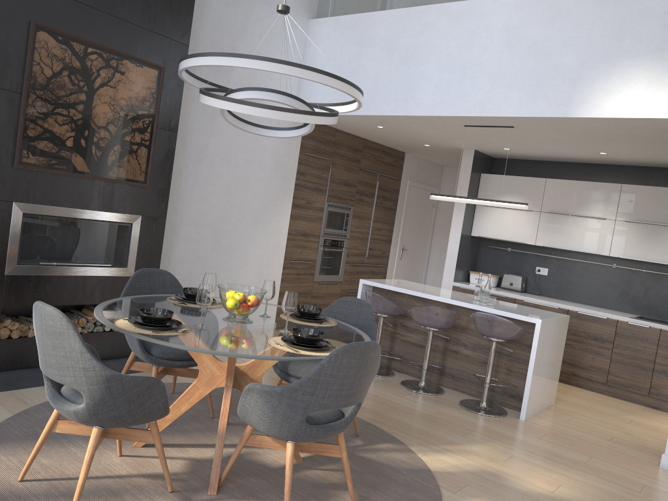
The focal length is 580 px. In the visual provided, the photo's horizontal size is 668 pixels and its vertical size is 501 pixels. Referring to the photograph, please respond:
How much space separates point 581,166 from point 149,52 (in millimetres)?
4999

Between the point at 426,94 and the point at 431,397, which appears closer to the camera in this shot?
the point at 431,397

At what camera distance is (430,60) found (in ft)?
17.9

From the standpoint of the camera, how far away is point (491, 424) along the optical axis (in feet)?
14.9

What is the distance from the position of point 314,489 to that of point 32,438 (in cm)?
154

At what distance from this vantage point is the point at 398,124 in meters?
6.17

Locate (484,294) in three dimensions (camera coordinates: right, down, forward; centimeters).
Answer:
(138, 40, 530)

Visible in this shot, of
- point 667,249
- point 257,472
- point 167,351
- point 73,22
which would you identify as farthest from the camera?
point 667,249

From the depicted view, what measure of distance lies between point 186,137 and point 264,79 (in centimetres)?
118

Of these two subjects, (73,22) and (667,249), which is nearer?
(73,22)

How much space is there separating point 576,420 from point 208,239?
3789mm

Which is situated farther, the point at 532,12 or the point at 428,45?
the point at 428,45

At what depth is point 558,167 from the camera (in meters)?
7.04

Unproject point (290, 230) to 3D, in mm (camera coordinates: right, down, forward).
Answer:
(-503, -231, 6704)

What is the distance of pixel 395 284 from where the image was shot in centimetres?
579

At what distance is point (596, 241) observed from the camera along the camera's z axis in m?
6.44

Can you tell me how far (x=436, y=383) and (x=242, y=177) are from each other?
9.29 feet

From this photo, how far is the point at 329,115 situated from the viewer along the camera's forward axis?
9.85ft

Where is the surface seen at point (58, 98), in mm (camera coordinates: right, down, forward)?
(-1950, -1073, 4094)

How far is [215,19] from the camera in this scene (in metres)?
5.44

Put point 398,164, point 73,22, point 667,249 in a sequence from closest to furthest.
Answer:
point 73,22, point 667,249, point 398,164

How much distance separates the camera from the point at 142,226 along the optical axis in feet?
15.8

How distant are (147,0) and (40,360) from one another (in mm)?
3174
